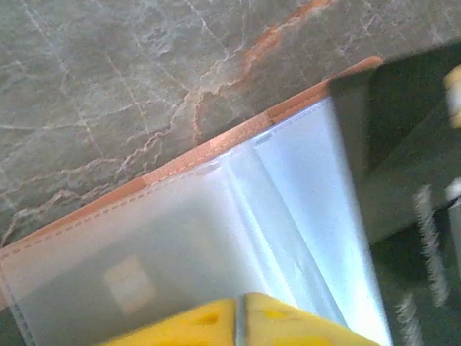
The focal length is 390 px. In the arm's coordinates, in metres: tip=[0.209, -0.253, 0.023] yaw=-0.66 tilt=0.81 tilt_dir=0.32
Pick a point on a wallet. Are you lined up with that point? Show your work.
Wallet: at (253, 210)
Where the gripper would land, going straight down: (218, 308)
Error right in the image ≈ 0.011 m
Error up in the image ≈ 0.026 m
Image right, in the arm's axes = (cos(yaw), sin(yaw)) = (cos(-0.66), sin(-0.66)) = (0.790, -0.613)
Image up, in the arm's axes = (-sin(yaw), cos(yaw)) = (0.613, 0.790)
Move = error right × image right + error up × image up = 0.011 × (0.790, -0.613) + 0.026 × (0.613, 0.790) = (0.025, 0.014) m
Target = tip + move = (0.209, -0.253) + (0.025, 0.014) = (0.234, -0.239) m
Distance to move = √(0.025² + 0.014²) = 0.029 m
Lined up (within 0.02 m)? 0.029 ≥ 0.02, so no
